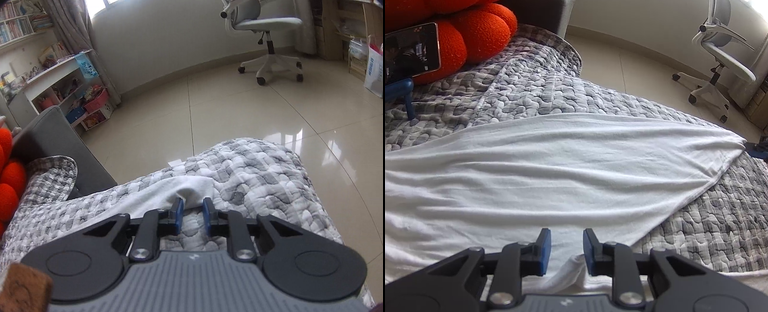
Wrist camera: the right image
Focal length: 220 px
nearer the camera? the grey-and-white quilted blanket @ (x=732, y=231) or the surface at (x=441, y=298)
The surface at (x=441, y=298).
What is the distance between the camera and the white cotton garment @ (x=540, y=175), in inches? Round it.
Around 8 inches.
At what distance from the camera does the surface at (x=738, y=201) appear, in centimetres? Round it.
Around 27 centimetres.
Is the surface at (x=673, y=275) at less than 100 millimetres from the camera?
Yep.
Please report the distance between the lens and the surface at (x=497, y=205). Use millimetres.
Around 178 millimetres.
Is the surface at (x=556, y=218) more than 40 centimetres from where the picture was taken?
Nope.
